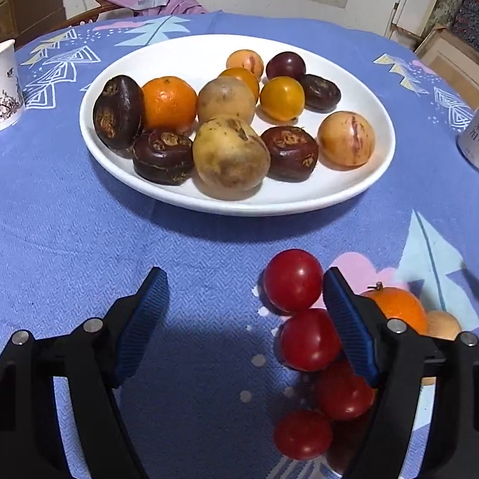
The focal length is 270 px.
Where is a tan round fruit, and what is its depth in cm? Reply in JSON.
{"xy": [225, 96], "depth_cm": 16.6}
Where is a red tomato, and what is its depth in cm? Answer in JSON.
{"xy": [293, 274], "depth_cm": 11.9}
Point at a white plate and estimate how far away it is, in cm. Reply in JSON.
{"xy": [195, 59], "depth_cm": 26.0}
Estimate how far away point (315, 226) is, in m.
0.170
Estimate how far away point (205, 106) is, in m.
0.169
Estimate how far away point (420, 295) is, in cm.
14.8
